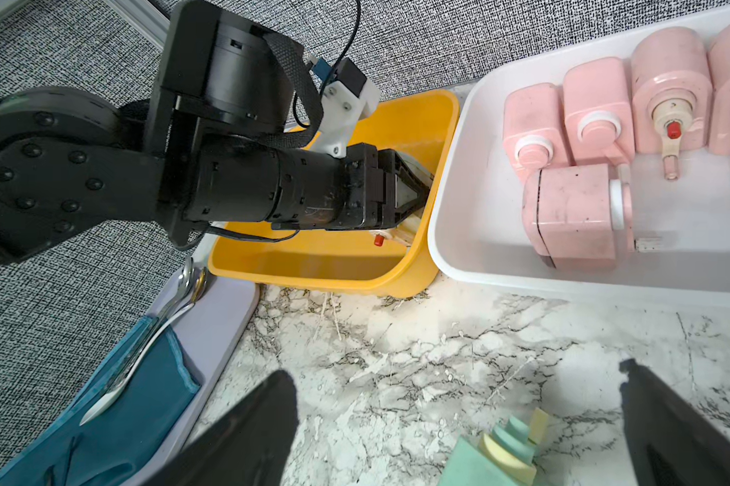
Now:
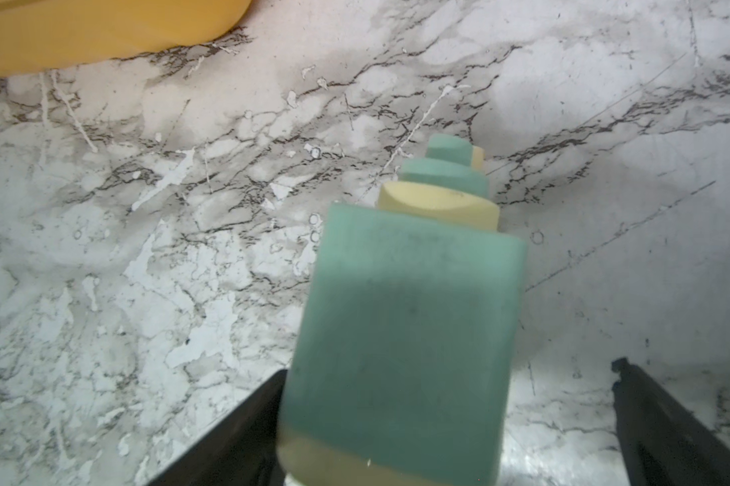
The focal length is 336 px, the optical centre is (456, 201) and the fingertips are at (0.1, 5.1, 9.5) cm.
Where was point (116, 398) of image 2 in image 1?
out of view
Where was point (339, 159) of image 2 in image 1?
[462, 386]
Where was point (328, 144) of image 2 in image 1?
[458, 374]
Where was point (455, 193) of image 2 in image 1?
[513, 458]
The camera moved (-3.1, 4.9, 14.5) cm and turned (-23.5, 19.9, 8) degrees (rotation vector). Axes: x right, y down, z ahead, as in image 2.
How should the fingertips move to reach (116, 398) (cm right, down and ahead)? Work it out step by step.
Match in image 1: out of view, so can't triangulate
Depth ≈ 17.7 cm
Right of the camera ≈ -17.9 cm
Down from the camera ≈ 9.8 cm
Offset = (right, down, depth) - fingertips = (-17.9, 9.8, 17.7) - (0.1, 5.1, 9.5) = (-18.0, 4.7, 8.2) cm
Between the fingers? no
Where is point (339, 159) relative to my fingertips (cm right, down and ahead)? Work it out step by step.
Match in image 1: (462, 386)
Lens distortion: small, but non-square pixels can throw off triangulation
Depth ≈ 17.4 cm
Right of the camera ≈ -6.1 cm
Down from the camera ≈ -2.0 cm
Offset = (right, down, depth) - fingertips = (-6.1, -2.0, 17.4) - (0.1, 5.1, 9.5) = (-6.2, -7.1, 7.9) cm
Between the fingers? no
